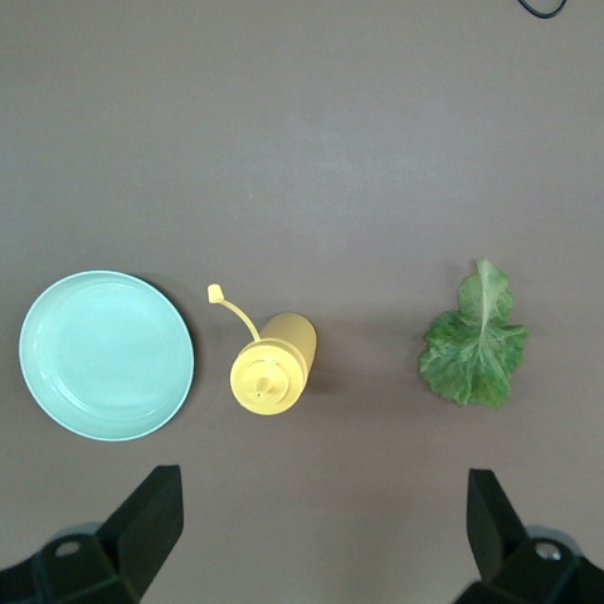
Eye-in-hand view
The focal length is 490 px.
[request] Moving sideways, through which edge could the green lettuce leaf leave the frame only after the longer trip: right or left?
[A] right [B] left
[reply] [B]
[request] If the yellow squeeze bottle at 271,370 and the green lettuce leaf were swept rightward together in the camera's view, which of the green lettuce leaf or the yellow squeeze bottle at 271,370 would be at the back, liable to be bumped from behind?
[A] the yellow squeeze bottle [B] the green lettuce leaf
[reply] [A]
